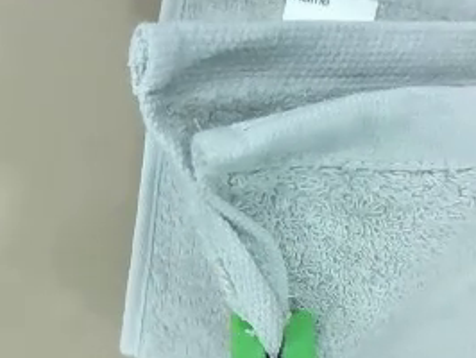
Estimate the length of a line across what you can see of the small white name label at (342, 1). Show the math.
True size ≈ 3.0 cm
Endpoints: (287, 1), (376, 1)
Apparent size = 376 − 287 = 89 px
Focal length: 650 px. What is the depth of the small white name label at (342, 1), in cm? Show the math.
Depth = focal length × true size / apparent size = 650 × 3.0 / 89 = 21.9 cm
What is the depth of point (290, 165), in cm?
19.2
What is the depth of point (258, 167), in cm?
19.0
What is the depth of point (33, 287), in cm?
25.7
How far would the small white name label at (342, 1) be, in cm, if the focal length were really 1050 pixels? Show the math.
Depth = focal length × true size / apparent size = 1050 × 3.0 / 89 = 35.4 cm
